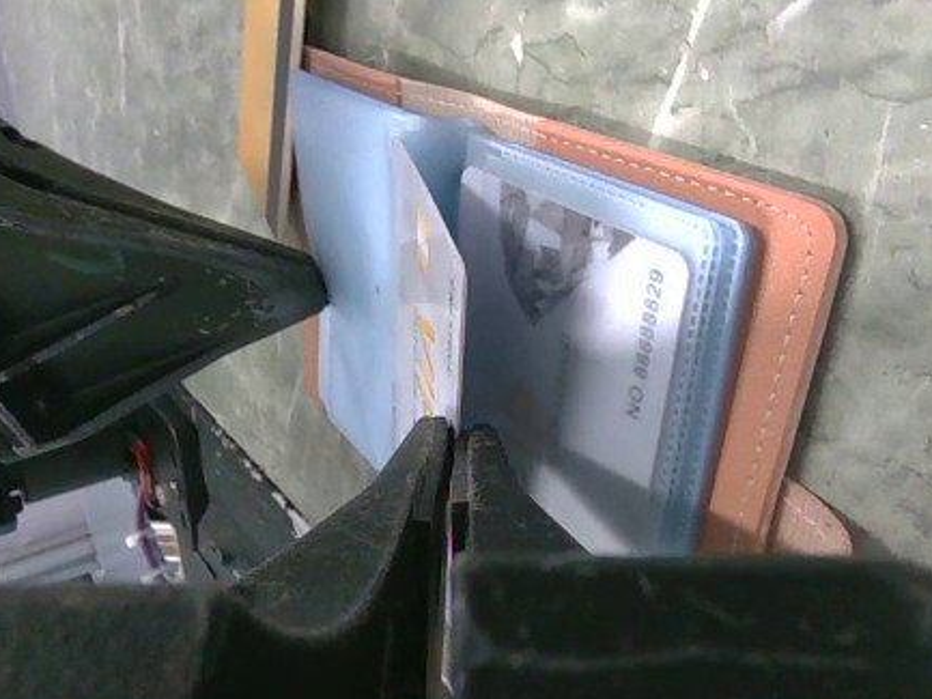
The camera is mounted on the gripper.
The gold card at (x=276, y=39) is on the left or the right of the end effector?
Left.

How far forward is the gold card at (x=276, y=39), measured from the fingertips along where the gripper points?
5 inches.

